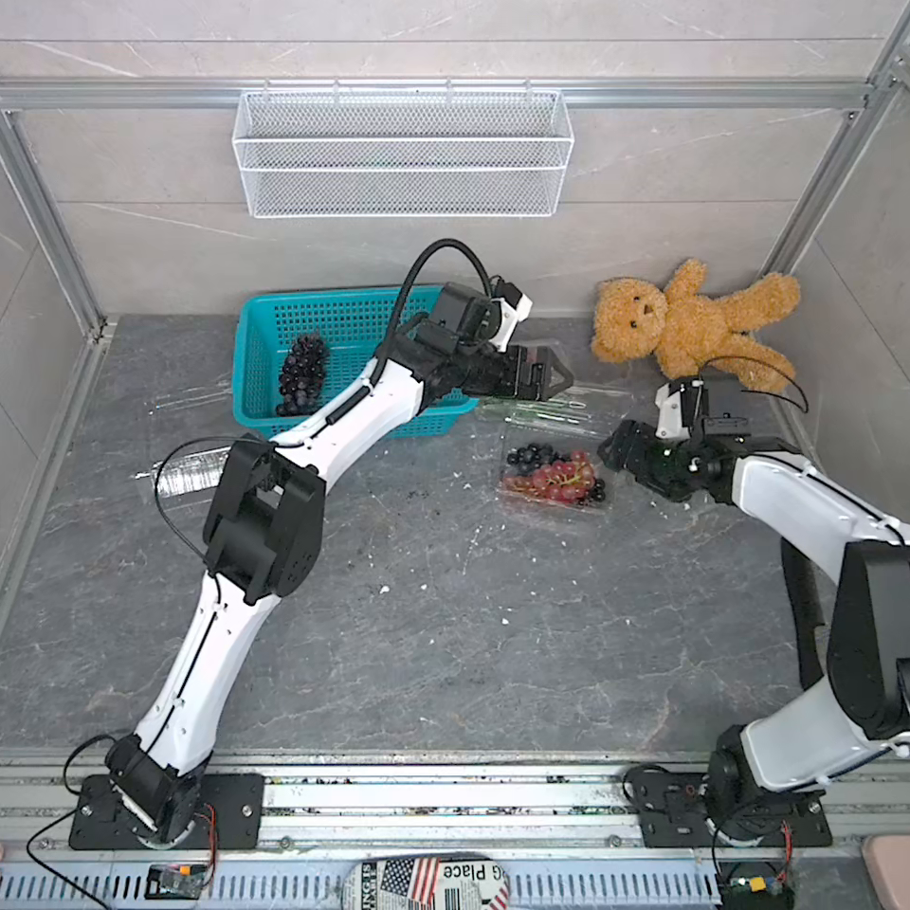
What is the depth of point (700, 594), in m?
0.92
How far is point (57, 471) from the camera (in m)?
1.06
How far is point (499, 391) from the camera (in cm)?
86.0
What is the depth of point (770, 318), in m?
1.10
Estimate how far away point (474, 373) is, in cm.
82.9
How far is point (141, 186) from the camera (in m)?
1.06
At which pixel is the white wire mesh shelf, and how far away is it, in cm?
(297, 163), 90.0 cm
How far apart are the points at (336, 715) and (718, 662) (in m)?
0.48
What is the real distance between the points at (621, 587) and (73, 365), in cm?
97.6
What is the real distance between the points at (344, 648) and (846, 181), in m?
0.98
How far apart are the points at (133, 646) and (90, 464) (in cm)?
30.1
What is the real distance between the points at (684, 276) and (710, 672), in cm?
61.6
